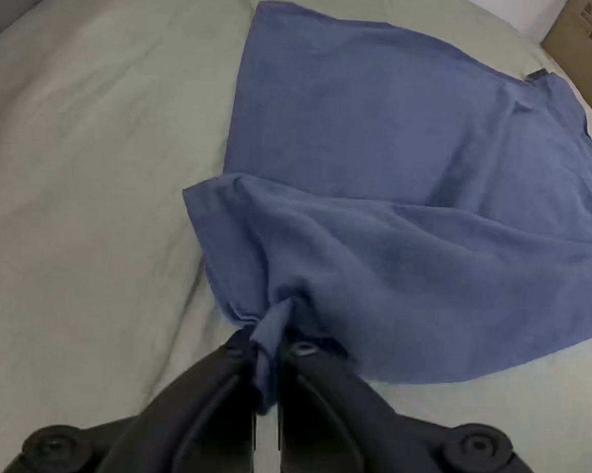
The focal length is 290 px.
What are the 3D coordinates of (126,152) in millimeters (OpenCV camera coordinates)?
(-107, -52, 158)

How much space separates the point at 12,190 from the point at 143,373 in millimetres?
149

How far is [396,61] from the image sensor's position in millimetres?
257

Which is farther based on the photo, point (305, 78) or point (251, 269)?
point (305, 78)

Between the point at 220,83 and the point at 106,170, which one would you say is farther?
the point at 220,83

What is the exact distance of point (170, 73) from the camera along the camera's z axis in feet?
0.639

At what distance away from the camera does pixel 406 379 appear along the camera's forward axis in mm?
147

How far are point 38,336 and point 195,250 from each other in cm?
9.9

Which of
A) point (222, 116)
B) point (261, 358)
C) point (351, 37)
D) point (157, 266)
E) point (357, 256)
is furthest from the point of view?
point (351, 37)

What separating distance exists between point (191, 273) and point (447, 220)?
16.0 centimetres

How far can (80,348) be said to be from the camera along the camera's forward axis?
10.9 centimetres

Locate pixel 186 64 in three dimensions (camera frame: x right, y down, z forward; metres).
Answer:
(-0.090, -0.144, 0.203)

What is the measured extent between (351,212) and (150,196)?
116 millimetres

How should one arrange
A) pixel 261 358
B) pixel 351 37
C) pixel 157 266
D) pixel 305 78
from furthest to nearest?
pixel 351 37 → pixel 305 78 → pixel 157 266 → pixel 261 358

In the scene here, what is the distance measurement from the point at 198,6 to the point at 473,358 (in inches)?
16.66

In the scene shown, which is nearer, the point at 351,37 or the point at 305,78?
the point at 305,78

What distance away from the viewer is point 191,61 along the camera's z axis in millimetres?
206

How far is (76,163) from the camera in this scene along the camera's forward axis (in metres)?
0.147

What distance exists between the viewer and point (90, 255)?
5.05 inches

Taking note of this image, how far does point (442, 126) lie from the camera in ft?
0.745

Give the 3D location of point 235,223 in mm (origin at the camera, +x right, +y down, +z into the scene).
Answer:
(-32, -7, 152)

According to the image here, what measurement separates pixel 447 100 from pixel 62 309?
0.347m

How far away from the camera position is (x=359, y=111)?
8.43 inches
